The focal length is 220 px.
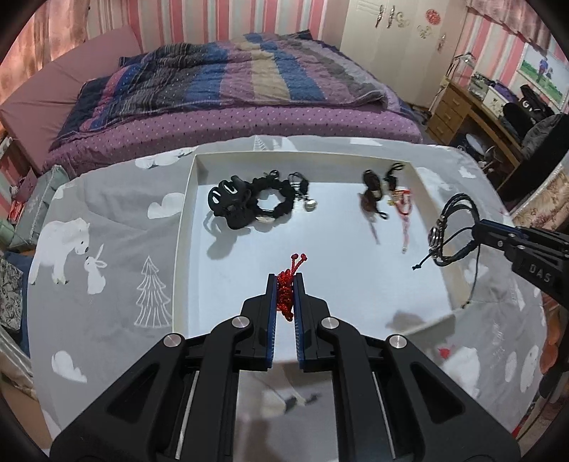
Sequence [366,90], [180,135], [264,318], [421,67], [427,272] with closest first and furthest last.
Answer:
1. [264,318]
2. [427,272]
3. [180,135]
4. [366,90]
5. [421,67]

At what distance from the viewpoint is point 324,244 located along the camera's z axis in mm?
247

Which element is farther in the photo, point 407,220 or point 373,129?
point 373,129

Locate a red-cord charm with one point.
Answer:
(402, 203)

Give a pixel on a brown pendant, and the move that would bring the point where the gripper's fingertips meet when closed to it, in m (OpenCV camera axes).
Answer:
(370, 192), offset (0.114, -0.080, 0.143)

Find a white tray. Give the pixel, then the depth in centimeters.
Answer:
(185, 227), 21.4 centimeters

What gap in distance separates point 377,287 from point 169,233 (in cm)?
24.4

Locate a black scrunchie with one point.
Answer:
[274, 203]

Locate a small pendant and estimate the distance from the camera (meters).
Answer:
(306,192), 0.278 meters

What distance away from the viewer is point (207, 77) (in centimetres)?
93.9

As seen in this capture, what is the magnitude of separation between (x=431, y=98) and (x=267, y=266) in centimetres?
326.9

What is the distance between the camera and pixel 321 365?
0.198ft

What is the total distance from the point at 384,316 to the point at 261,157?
0.240 metres

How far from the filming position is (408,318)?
20.7cm

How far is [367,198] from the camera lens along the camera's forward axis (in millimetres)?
275

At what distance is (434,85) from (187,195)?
3.214 metres

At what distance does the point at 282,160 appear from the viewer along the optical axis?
0.277m

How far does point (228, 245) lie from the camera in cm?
23.3

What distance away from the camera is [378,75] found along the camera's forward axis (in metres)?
1.882

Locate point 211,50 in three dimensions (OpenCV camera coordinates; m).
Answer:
(-0.506, -1.223, 1.094)

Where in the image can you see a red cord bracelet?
[286, 284]

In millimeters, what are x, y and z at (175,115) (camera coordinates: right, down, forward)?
(-485, -496, 801)

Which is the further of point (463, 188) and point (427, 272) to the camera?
point (463, 188)
